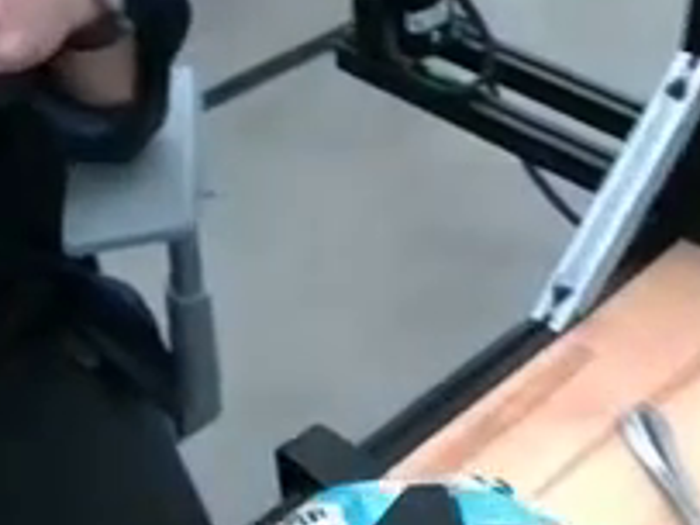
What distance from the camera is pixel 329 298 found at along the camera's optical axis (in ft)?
6.365

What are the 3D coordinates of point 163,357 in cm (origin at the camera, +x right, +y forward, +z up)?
(-16.8, 100.7, -8.6)

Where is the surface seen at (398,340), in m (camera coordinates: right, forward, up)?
(0.079, 1.841, -0.130)

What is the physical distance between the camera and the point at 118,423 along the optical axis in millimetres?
909

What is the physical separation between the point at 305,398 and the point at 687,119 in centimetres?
123.7

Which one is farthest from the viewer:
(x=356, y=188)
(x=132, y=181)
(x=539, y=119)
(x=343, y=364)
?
(x=356, y=188)

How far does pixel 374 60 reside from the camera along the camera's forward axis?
767 millimetres

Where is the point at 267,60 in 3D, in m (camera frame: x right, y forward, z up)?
(-0.191, 2.623, 0.461)

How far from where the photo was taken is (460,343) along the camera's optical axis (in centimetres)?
182.8

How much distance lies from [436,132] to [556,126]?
1649mm

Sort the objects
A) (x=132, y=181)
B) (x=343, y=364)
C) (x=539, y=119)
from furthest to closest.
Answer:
(x=343, y=364)
(x=132, y=181)
(x=539, y=119)

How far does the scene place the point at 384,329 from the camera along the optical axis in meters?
1.866

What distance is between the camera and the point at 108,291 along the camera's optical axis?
38.97 inches

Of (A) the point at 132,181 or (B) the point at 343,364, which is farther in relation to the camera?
(B) the point at 343,364

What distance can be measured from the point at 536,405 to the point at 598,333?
0.205 feet

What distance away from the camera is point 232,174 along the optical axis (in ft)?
7.419

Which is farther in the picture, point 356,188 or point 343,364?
point 356,188

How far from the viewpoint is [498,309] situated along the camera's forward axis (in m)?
1.888

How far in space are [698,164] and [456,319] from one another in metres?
1.291

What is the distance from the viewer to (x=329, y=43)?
266.4 centimetres

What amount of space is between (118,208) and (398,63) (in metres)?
0.222

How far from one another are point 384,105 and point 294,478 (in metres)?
1.973
